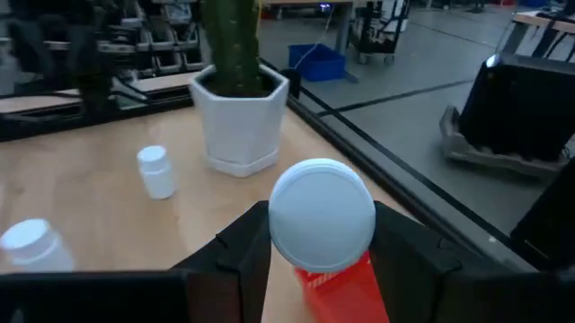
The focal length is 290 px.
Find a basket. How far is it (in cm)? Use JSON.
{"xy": [322, 65], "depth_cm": 274.3}
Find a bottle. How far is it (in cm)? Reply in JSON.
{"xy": [154, 164], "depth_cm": 38.3}
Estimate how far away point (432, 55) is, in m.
3.630
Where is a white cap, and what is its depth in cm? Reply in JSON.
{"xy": [322, 207], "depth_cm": 9.7}
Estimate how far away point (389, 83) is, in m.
2.856
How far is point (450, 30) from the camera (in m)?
4.245
